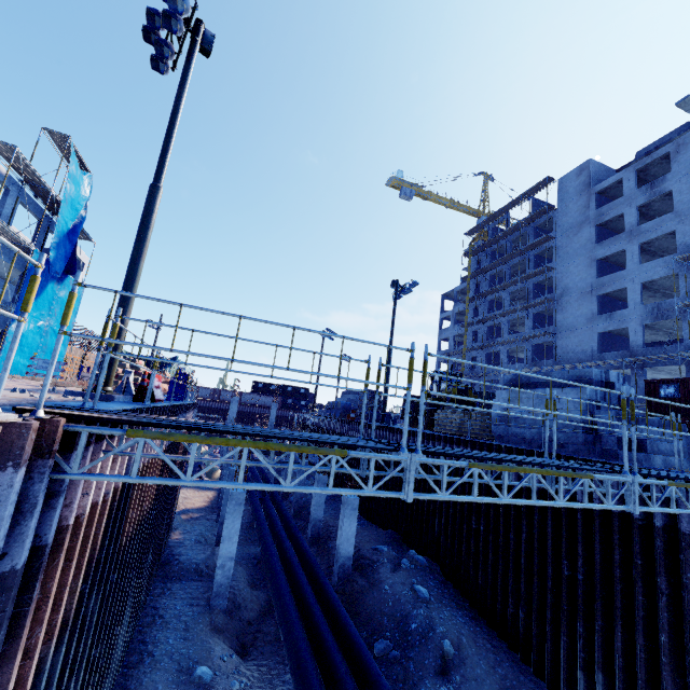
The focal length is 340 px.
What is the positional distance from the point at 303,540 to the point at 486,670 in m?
9.36

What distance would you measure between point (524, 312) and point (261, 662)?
44457 millimetres

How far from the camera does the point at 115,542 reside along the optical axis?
250 inches

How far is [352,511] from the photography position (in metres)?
15.4

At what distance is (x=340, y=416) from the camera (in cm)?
3406

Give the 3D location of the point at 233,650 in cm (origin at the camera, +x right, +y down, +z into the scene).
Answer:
(-395, 1083, 1223)

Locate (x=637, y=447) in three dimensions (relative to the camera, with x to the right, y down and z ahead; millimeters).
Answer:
(8206, 2886, 9672)

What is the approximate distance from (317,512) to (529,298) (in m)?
38.3

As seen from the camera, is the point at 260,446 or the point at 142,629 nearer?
the point at 260,446

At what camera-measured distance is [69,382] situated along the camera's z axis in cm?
1022

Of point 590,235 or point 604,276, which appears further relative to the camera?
point 590,235

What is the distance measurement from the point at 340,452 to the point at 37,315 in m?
27.9

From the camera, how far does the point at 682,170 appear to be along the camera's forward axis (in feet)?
99.8

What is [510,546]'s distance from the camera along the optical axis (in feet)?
39.8

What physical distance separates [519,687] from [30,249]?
31070 millimetres

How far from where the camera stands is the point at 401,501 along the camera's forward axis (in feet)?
63.6

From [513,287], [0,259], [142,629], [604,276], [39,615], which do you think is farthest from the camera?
[513,287]

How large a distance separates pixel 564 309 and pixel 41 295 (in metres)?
47.8

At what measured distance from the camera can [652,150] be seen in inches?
1464

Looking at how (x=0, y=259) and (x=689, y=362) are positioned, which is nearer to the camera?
(x=0, y=259)

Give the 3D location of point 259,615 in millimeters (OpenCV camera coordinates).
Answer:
(-3531, 11124, 14211)

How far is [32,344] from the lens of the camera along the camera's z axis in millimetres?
22969

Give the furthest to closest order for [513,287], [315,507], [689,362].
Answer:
[513,287] → [689,362] → [315,507]
